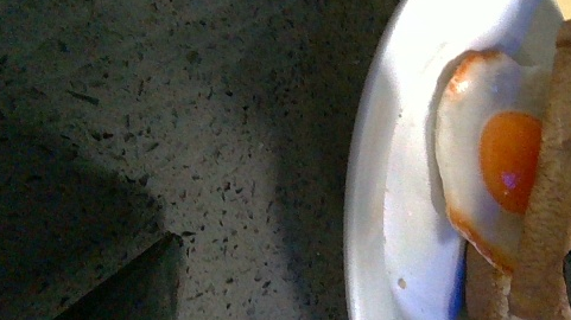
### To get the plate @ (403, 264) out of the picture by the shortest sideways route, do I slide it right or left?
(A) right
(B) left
(A)

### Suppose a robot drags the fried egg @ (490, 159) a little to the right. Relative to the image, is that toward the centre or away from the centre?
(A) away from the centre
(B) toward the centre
(A)

